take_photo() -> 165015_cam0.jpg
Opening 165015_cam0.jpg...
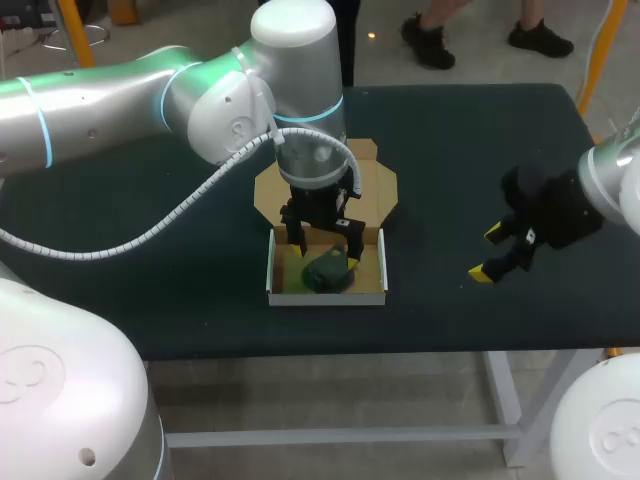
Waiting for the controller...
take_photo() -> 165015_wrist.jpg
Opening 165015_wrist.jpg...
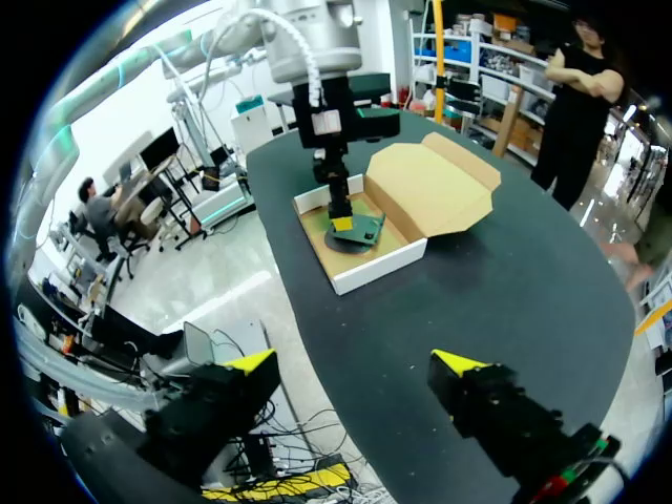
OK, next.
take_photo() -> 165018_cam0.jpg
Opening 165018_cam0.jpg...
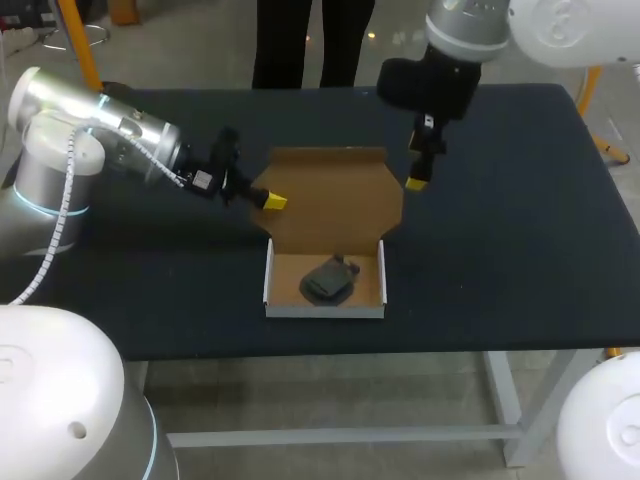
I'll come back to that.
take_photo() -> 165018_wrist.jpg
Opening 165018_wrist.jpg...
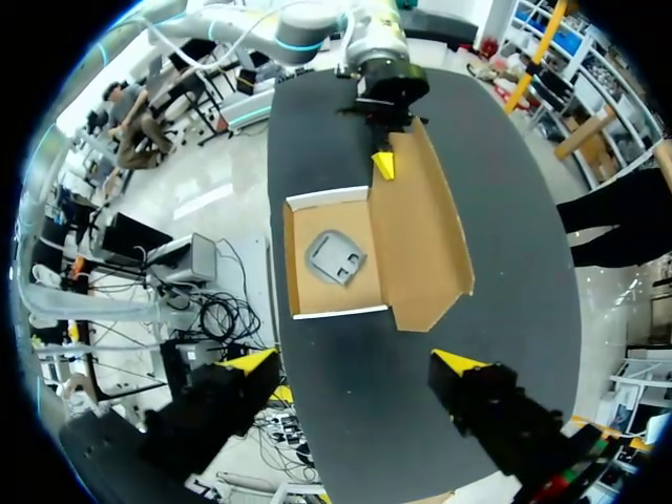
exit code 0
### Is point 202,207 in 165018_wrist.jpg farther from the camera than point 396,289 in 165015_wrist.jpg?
yes

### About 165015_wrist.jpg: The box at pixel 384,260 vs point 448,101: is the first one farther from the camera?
no

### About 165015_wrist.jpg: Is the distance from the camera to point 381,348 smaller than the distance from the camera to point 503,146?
yes

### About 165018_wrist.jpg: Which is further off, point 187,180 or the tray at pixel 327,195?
point 187,180

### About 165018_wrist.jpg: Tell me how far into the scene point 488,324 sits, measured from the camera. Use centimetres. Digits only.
33.7

